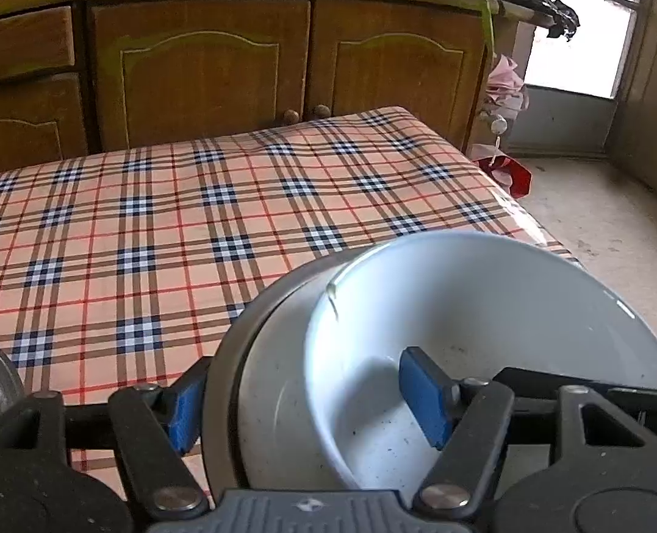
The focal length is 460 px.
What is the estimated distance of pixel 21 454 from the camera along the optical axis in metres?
0.07

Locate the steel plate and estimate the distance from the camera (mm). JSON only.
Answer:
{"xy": [224, 391], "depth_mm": 110}

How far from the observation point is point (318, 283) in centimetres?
13.8

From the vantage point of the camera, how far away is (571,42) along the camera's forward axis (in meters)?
1.62

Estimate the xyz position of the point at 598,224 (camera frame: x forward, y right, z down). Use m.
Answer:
(1.481, 1.006, -0.152)

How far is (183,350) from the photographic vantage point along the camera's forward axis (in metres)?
0.35

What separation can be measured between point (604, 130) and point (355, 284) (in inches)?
94.57

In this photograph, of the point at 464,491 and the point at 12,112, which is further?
the point at 12,112

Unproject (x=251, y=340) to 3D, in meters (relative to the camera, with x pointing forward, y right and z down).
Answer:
(0.122, -0.021, 0.020)

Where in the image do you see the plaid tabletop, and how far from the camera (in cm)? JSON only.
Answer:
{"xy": [145, 222], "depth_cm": 47.6}

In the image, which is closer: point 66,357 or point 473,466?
point 473,466

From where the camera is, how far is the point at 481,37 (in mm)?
792

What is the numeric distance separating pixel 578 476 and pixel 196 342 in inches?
13.10

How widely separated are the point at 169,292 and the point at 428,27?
0.68m

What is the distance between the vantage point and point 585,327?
151 mm

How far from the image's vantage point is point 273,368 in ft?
0.36

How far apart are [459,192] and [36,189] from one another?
56.0 centimetres

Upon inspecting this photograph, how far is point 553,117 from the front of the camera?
1804 millimetres

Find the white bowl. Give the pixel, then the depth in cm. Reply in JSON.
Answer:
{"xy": [487, 324], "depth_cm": 16.7}

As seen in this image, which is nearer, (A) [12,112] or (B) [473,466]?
(B) [473,466]
